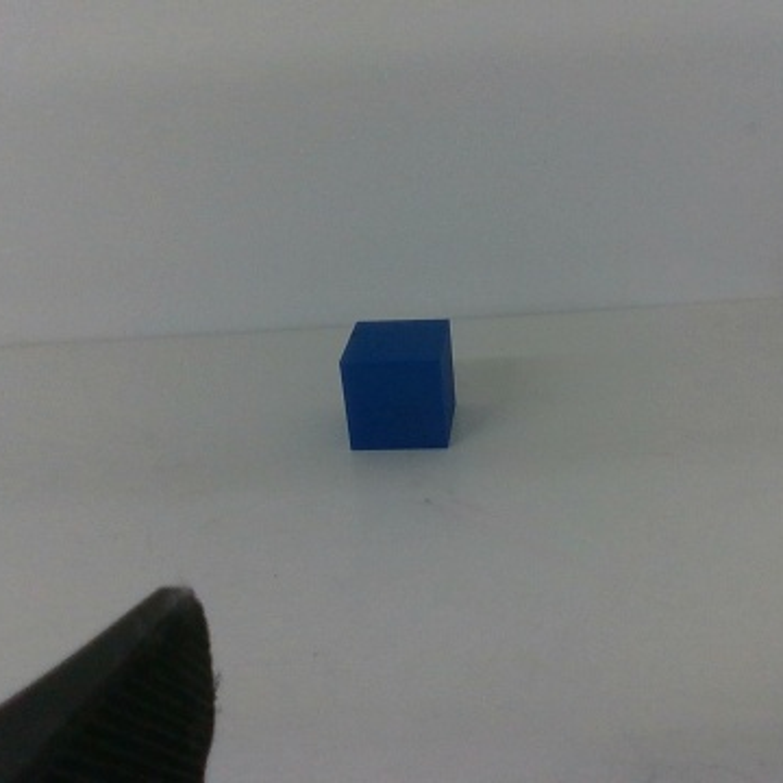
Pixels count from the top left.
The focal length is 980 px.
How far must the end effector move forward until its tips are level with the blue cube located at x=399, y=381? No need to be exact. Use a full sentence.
Depth-wise, along the approach, the blue cube located at x=399, y=381 lies in front of the fingers by 35 centimetres.
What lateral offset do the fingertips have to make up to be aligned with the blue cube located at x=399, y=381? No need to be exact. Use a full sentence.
Seen from the wrist camera, the blue cube located at x=399, y=381 is offset from the fingertips by 3 centimetres left.
